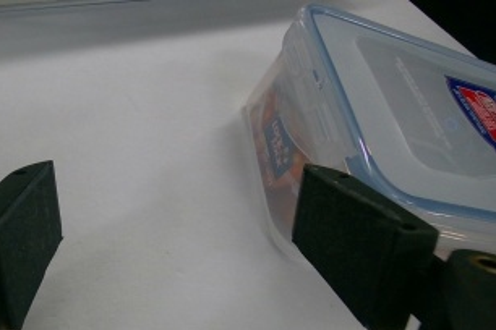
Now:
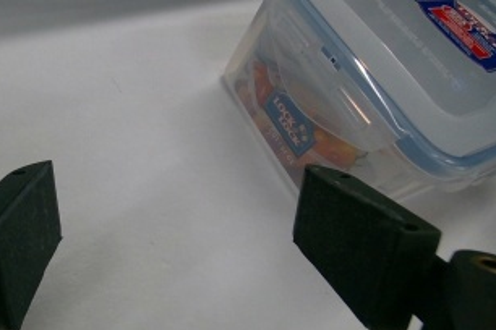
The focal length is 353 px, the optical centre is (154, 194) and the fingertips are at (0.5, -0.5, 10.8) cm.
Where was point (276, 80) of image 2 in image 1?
[279, 105]
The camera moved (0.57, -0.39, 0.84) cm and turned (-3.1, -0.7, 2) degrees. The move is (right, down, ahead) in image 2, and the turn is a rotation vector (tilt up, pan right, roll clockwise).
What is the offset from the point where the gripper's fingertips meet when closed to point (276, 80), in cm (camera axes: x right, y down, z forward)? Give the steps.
In image 1: (279, 105)
Lens distortion: small
Without the rotation = (279, 105) rotated by (3.1, 0.7, -2) degrees = (282, 79)
Shift in x = 282 - 276 = 6 px, too small to triangulate
Estimated depth ~ 17.8 cm
Right of the camera = (x - centre x) * depth / focal length = (276 - 154) * 17.8 / 353 = 6.2 cm
Down from the camera = (y - centre y) * depth / focal length = (80 - 194) * 17.8 / 353 = -5.7 cm
From the fingertips = (right, down, depth) - fingertips = (6.2, -5.7, 17.8) - (0.5, -0.5, 10.8) = (5.7, -5.2, 7.0) cm
Between the fingers? no
